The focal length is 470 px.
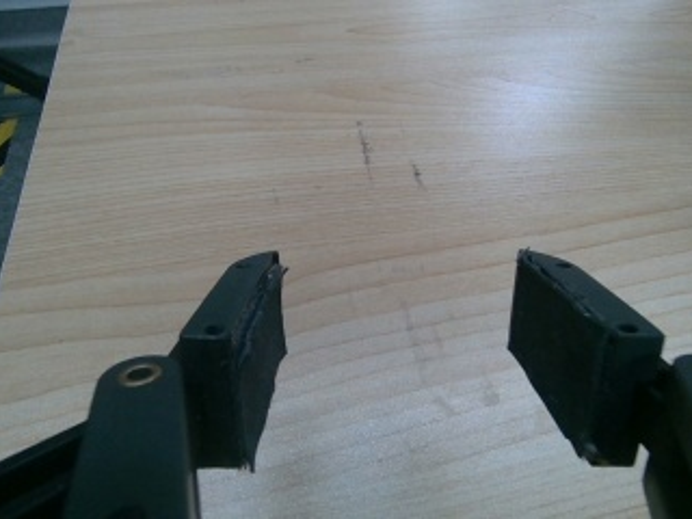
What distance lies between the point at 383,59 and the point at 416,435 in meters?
0.200

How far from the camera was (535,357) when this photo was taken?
0.096 m

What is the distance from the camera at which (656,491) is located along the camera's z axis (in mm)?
68

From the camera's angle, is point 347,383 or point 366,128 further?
point 366,128

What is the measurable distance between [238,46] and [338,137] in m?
0.090

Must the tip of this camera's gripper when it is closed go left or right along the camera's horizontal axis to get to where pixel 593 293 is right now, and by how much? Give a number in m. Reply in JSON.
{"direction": "right", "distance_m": 0.033}

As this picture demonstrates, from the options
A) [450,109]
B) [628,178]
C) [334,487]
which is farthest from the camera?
[450,109]

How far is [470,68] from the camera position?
258 mm

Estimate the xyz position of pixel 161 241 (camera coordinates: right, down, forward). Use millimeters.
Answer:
(-74, -7, 189)

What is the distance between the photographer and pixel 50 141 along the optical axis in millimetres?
218

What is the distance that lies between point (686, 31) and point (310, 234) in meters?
0.276

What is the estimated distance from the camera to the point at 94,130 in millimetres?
222

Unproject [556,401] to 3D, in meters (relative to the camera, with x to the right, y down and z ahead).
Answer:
(0.040, 0.027, 0.088)

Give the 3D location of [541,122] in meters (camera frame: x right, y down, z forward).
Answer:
(0.099, -0.069, 0.236)

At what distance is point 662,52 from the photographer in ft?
0.894

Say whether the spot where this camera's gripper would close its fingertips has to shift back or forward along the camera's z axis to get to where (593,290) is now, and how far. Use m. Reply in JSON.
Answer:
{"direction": "back", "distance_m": 0.030}

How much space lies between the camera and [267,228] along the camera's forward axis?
19.4cm

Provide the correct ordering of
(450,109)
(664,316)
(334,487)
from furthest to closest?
(450,109)
(664,316)
(334,487)

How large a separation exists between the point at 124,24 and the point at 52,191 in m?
0.126

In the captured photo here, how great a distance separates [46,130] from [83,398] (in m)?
0.138

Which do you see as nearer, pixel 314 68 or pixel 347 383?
pixel 347 383

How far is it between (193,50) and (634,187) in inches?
9.27

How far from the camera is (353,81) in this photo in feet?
0.812

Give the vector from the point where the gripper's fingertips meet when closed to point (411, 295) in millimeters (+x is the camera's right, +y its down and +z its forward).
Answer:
(14, 6, 65)

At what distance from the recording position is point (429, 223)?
0.648 ft

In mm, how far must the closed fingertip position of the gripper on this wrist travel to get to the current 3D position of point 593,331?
49

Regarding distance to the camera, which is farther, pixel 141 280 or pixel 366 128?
pixel 366 128
